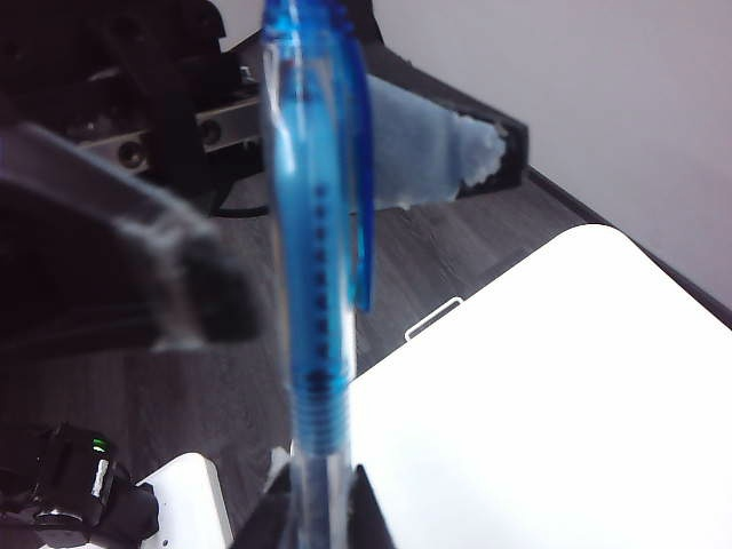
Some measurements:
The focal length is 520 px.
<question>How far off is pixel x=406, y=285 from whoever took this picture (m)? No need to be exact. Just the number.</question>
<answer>1.7</answer>
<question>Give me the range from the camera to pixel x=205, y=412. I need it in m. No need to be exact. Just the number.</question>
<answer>1.8</answer>
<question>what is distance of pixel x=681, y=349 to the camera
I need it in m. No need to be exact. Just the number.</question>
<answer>0.5</answer>
